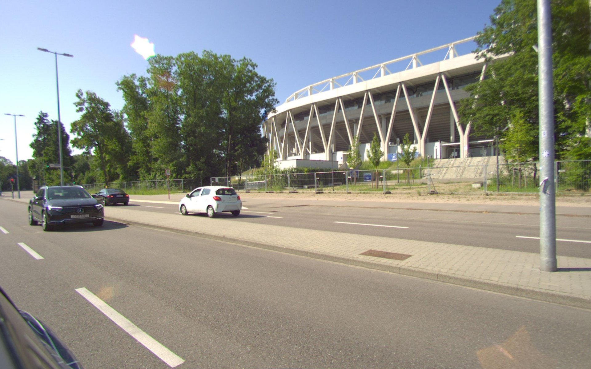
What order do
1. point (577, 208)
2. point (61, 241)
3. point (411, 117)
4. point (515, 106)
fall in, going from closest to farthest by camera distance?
point (61, 241)
point (577, 208)
point (515, 106)
point (411, 117)

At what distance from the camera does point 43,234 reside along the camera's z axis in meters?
10.4

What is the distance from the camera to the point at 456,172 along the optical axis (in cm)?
5075

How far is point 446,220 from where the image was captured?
1264 centimetres

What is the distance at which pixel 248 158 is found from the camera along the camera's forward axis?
60203 mm

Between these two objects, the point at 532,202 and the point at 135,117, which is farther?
the point at 135,117

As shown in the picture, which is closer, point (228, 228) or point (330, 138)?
point (228, 228)

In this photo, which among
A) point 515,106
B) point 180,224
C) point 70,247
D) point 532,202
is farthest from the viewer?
point 515,106

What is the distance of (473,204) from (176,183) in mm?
42777

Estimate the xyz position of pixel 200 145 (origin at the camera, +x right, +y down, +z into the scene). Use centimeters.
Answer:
(-1481, -606, 5038)

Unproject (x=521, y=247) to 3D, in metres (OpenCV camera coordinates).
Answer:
(5.14, 1.40, 6.83)

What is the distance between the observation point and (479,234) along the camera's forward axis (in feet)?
29.1

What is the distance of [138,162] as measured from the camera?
200 ft

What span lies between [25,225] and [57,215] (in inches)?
107

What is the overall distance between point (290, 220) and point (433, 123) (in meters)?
73.2

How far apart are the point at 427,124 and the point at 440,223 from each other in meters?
57.5

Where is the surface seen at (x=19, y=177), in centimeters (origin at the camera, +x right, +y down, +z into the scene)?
(-4035, -82, 4572)

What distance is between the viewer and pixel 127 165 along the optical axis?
63.6m

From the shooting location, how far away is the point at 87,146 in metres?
58.0

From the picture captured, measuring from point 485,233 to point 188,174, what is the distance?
150 feet

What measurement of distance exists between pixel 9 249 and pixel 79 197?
20.3ft

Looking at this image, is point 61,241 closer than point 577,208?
Yes

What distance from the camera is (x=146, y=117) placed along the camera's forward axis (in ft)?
167
